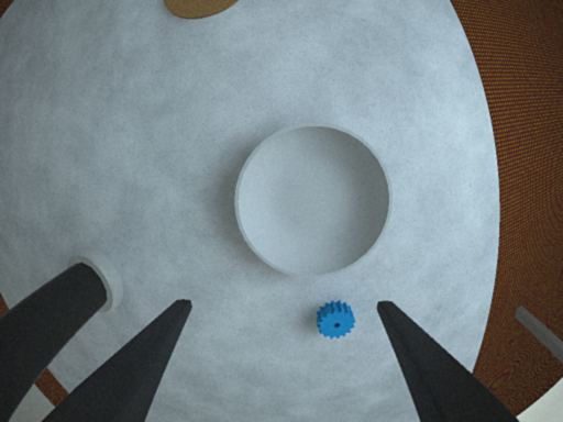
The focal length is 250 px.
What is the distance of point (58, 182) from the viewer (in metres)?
0.223

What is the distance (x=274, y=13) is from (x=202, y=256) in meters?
0.249

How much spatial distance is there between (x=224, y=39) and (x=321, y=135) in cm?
13.1

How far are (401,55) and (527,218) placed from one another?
4.365 feet

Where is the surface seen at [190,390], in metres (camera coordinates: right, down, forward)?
(-0.145, 0.286, 0.298)

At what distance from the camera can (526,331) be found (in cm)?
100.7

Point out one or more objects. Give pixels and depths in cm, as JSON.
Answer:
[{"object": "gear", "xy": [334, 319], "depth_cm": 22.8}, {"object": "bowl", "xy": [313, 200], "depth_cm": 21.5}]

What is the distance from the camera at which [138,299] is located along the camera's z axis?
0.839 ft

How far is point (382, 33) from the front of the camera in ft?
0.581

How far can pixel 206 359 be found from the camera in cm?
27.5

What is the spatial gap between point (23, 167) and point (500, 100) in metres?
1.499

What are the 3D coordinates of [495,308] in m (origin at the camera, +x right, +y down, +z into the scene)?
(1.222, 0.556, 0.942)

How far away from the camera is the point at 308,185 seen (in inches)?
8.34

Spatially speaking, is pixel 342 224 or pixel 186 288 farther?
pixel 186 288

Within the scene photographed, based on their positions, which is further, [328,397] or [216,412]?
[216,412]

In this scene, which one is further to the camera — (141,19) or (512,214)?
(512,214)

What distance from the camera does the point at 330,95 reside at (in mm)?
196

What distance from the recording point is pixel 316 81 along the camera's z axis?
0.193 m
